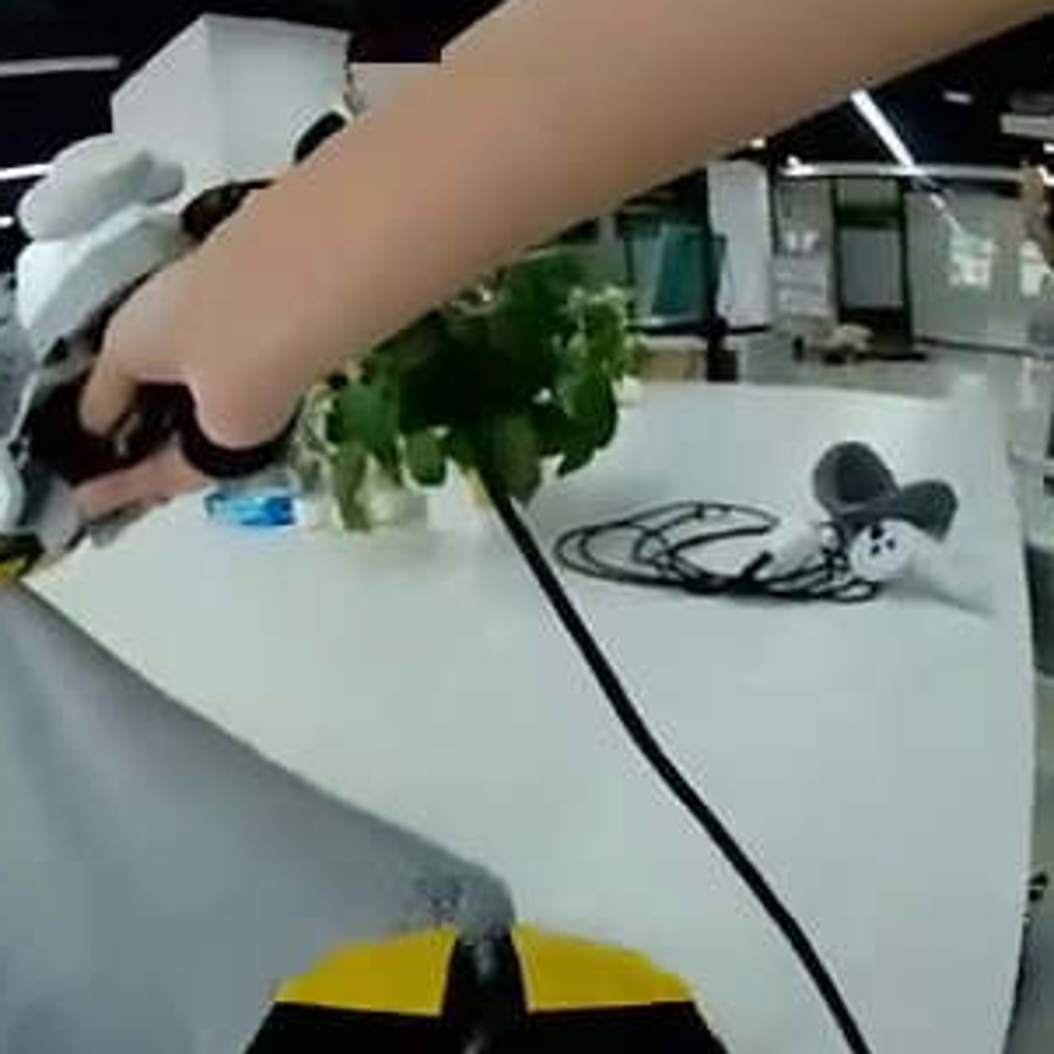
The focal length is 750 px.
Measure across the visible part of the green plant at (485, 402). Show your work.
Real span ≈ 36.7 cm
Opposite edges: (331, 493), (630, 317)
Span in the image = sqrt((630 - 331)^2 + (493 - 317)^2) = 347 px
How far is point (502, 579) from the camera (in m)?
0.69
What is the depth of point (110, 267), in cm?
19.9
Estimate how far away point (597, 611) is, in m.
0.62
